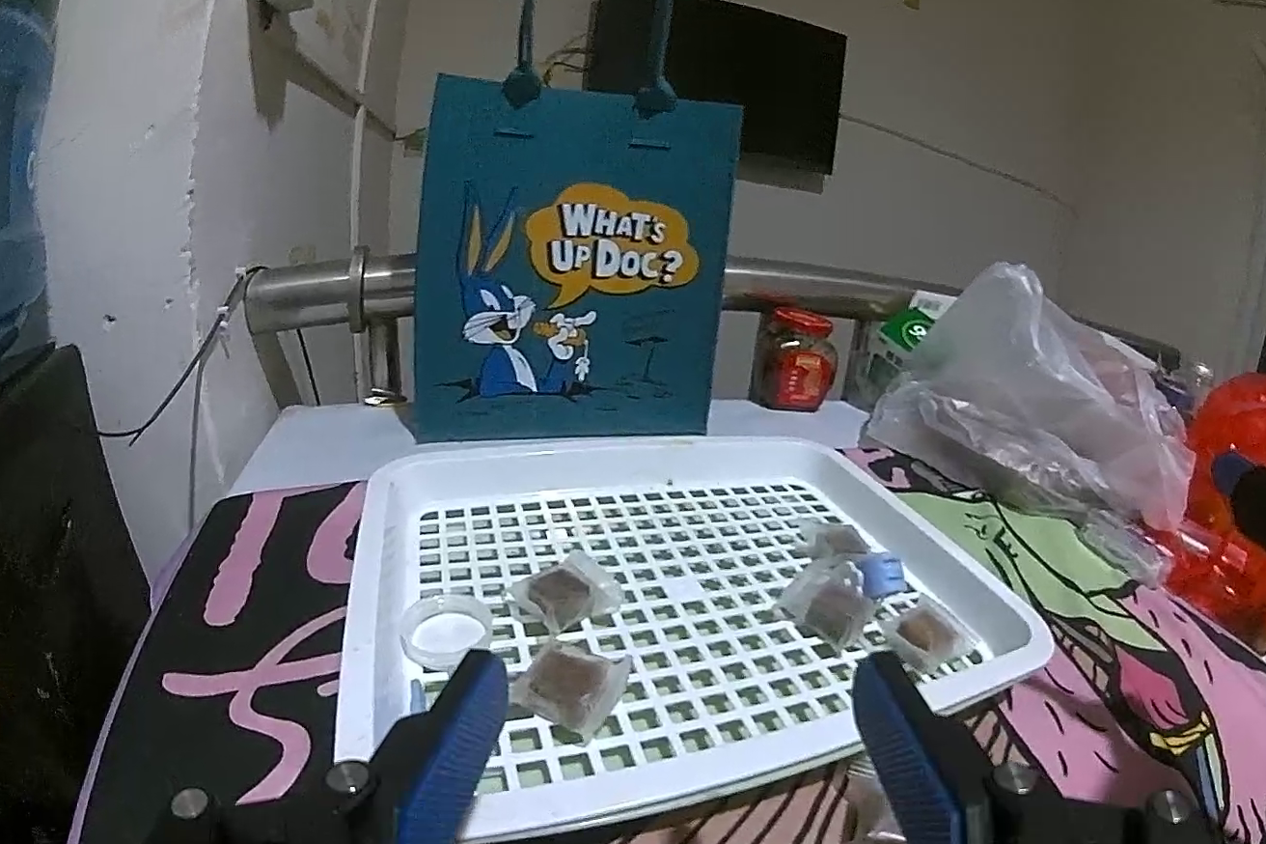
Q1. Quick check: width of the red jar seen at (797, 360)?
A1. 8.8 centimetres, roughly.

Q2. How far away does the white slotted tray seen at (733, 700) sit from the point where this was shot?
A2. The depth is 23.7 centimetres.

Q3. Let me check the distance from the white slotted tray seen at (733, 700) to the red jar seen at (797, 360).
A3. Straight line: 43.3 centimetres.

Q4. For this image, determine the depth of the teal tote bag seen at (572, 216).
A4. I'd say 43.6 centimetres.

